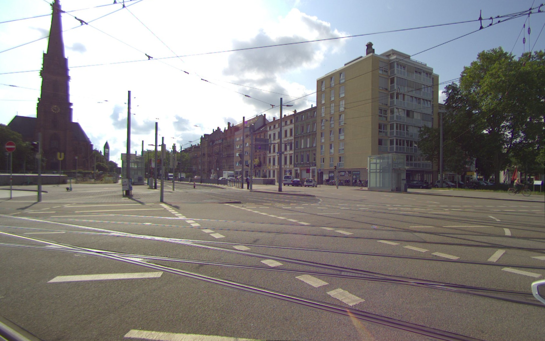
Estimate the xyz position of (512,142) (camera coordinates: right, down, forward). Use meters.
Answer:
(40.71, -4.90, 47.75)

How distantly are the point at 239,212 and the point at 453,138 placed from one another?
2028 inches

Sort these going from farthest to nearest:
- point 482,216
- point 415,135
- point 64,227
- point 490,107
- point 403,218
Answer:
point 415,135 → point 490,107 → point 482,216 → point 403,218 → point 64,227

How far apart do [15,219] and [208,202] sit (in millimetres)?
8070

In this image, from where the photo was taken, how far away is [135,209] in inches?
480

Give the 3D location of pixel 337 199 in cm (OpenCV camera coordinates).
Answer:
(444, 183, 1966)

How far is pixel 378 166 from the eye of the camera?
3476cm

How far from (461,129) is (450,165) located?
7.27 meters

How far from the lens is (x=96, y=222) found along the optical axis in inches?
338

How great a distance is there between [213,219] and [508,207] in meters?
16.4

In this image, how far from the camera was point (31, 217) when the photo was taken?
937 centimetres

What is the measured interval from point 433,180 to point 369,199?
1849 inches

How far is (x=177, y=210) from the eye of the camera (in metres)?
11.9

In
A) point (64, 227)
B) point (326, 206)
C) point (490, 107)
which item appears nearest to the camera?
point (64, 227)

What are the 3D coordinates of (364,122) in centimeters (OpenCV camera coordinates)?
(1661, -874, 5136)

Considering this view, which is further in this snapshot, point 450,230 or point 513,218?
point 513,218

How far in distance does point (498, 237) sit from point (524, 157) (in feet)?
174

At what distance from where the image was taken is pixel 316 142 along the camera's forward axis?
63.6m

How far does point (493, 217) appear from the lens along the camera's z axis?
11395 mm

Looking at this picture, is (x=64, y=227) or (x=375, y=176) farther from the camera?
(x=375, y=176)

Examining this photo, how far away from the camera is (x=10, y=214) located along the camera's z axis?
9848 mm

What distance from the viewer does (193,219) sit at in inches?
378

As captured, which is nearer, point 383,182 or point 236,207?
point 236,207
